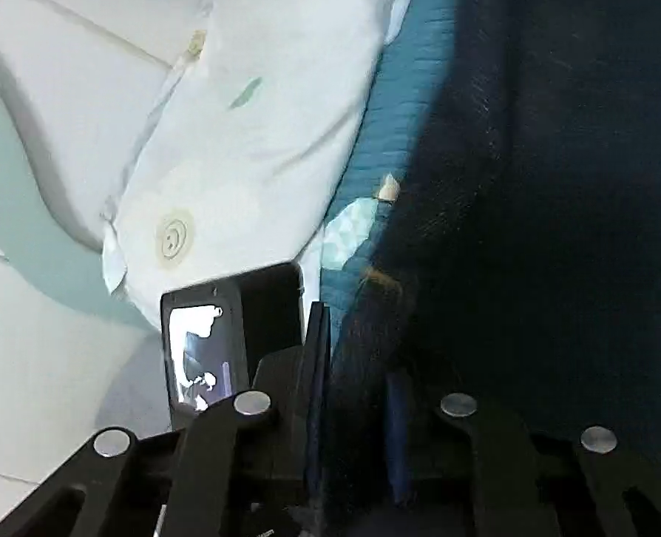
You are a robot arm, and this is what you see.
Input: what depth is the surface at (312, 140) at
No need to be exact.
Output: Somewhere near 49 centimeters.
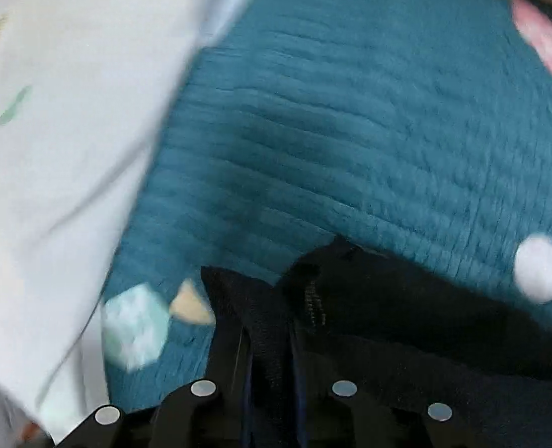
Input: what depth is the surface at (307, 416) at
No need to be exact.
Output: Somewhere near 7 centimeters.
